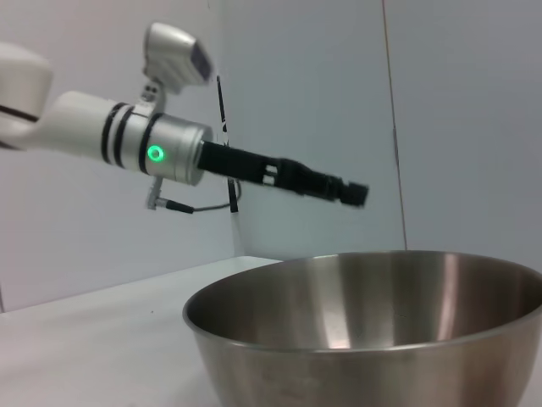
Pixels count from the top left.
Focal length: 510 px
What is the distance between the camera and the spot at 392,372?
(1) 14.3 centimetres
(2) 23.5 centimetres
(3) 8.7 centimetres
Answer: 2
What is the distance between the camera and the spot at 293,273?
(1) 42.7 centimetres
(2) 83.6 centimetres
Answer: 1
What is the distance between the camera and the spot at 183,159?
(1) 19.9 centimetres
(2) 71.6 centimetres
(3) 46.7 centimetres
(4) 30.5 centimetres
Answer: 3
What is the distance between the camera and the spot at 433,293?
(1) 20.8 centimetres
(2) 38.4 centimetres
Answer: 2
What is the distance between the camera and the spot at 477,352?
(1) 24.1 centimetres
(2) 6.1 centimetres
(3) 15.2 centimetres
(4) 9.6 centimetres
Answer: 1
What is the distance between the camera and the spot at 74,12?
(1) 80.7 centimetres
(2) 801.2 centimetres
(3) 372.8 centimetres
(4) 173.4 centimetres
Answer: 1
